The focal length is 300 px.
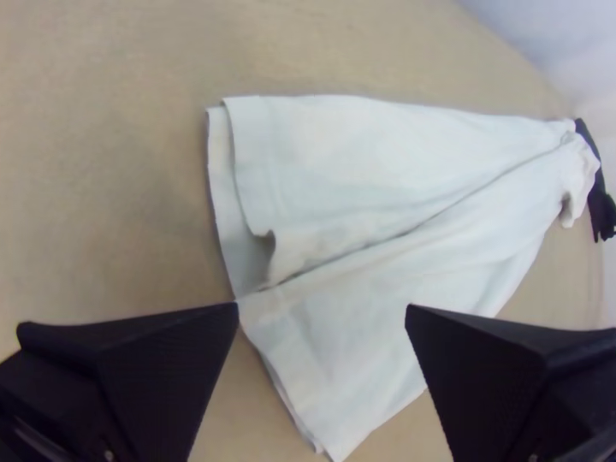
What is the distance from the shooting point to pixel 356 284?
0.537ft

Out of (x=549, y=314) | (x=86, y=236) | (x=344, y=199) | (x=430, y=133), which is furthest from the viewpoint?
(x=549, y=314)

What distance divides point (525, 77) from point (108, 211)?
60.5 cm

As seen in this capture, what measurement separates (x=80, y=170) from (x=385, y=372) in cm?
21.6

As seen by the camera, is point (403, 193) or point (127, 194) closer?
point (127, 194)

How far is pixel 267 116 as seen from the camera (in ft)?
0.48

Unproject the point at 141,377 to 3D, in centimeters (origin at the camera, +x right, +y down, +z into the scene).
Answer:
(-3.6, 3.1, 5.0)

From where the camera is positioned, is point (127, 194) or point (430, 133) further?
point (430, 133)

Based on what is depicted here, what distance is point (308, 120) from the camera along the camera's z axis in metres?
0.15

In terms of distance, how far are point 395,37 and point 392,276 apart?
21.2 centimetres

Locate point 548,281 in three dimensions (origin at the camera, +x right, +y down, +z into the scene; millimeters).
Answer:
(328, 67, 300)

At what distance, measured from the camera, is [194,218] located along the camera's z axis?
0.14 metres

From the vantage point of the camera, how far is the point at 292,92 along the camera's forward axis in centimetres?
16.9

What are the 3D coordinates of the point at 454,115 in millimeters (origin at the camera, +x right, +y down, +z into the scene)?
(123, -98, 214)

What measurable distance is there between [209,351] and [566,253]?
52.9 cm

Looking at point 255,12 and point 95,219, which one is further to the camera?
point 255,12

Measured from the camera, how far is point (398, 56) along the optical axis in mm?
215

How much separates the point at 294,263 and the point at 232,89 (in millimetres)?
106

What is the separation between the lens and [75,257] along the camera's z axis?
11.2 cm

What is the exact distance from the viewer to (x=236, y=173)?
14.4cm

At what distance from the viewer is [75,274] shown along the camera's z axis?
11.1 centimetres

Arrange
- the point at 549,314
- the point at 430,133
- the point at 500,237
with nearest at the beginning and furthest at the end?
the point at 430,133 < the point at 500,237 < the point at 549,314

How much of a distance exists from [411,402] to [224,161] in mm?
204
